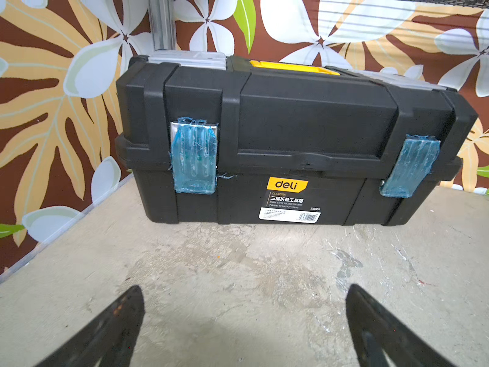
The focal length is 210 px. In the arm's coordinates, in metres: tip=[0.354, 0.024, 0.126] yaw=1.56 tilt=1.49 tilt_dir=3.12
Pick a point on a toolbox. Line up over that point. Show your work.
Toolbox: at (273, 142)
Spot straight below the gripper: below the image
Gap right in the image ≈ 0.027 m
Gap up in the image ≈ 0.153 m
Image right, in the arm's axes = (cos(yaw), sin(yaw)) = (cos(1.56), sin(1.56)) = (0.011, 1.000)
Image up, in the arm's axes = (-sin(yaw), cos(yaw)) = (-1.000, 0.011)
Move = gap right × image right + gap up × image up = 0.027 × (0.011, 1.000) + 0.153 × (-1.000, 0.011) = (-0.153, 0.029) m
Target = tip + move = (0.354, 0.024) + (-0.153, 0.029) = (0.201, 0.053) m
Length of the move = √((-0.153)² + 0.029²) = 0.156 m
Already lined up (within 0.02 m)? 0.156 ≥ 0.02, so no
